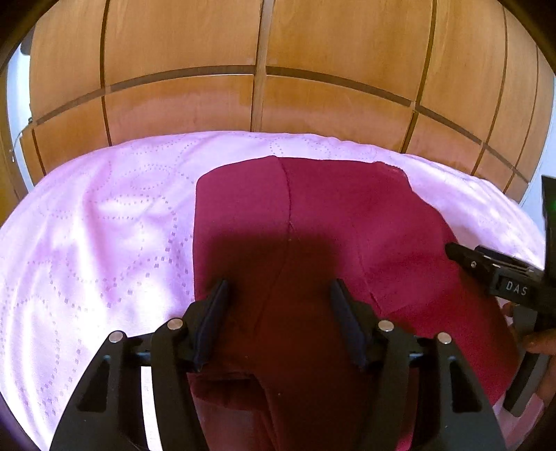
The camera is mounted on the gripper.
Q1. Which one is closer up, the dark red garment at <313, 222> or the pink quilted bedspread at <104, 222>?
A1. the dark red garment

Q2. what is distance of the spot at <212, 333> to the camera
In centimeters, please.
A2. 8.2 centimetres

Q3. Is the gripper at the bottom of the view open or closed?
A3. The gripper is open, with its two black fingers spread apart.

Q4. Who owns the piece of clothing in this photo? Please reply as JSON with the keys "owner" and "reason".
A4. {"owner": null, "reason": "The photo doesn't show who the clothing belongs to, so I can't tell."}

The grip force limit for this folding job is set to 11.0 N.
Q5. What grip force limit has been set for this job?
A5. 11.0 N

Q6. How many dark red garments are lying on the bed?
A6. Just one.

Q7. The spot at <443, 178> or the spot at <360, 315>, farther from camera?
A7. the spot at <443, 178>

Q8. Give me the range from the camera to the spot at <227, 348>. In centimeters, please.
A8. 9.0 centimetres

